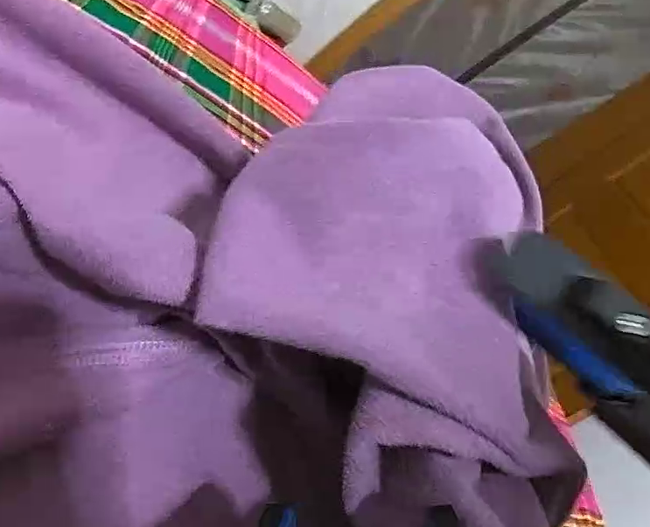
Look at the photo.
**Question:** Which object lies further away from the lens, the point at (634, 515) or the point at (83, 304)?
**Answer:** The point at (634, 515)

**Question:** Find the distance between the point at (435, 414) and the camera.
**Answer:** 13.8 cm

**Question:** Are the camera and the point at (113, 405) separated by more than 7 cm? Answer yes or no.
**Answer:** Yes

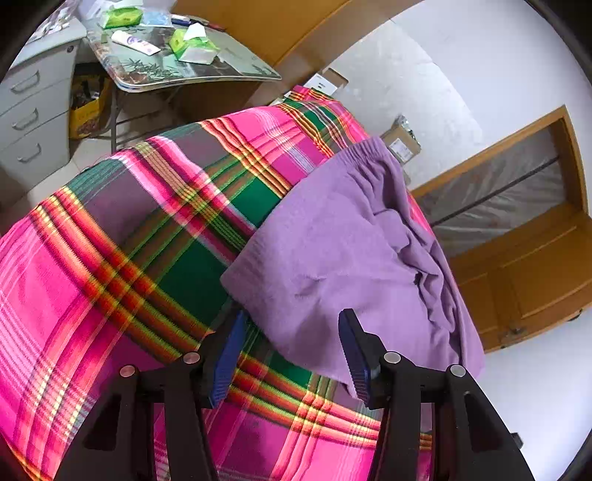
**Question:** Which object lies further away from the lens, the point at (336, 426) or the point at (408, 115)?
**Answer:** The point at (408, 115)

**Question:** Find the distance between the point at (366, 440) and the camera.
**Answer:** 14.8 cm

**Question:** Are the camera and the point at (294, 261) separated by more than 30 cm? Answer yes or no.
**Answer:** No

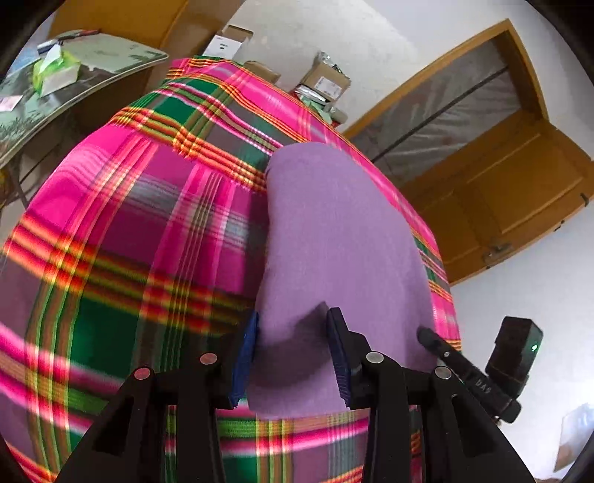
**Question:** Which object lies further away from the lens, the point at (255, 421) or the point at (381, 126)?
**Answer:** The point at (381, 126)

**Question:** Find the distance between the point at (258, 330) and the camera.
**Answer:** 10.5 cm

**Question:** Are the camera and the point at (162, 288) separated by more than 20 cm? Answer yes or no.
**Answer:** No

